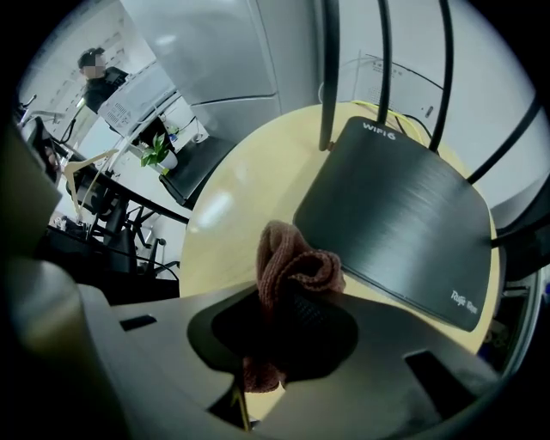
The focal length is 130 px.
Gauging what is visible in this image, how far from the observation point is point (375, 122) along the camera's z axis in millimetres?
110

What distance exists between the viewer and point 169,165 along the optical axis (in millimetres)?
570

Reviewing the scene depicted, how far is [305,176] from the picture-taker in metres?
0.153

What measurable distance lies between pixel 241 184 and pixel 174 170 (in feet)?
2.350

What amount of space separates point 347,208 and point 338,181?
2.3cm

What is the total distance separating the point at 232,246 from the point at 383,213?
0.145m

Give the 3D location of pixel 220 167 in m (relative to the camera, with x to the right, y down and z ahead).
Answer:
(-0.087, -0.078, 0.187)

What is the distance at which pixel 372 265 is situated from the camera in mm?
70

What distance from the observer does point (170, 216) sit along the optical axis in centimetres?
73.7

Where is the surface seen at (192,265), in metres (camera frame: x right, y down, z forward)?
(-0.104, 0.060, 0.138)

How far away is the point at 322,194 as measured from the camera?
0.093 m

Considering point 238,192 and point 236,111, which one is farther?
point 236,111

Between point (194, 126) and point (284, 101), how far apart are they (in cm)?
214.7

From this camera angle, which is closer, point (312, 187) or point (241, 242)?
point (312, 187)

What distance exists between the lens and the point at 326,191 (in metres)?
0.093

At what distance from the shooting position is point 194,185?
1.689 feet

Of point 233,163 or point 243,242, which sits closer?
point 243,242

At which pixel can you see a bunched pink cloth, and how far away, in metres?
(296,267), 0.090 metres
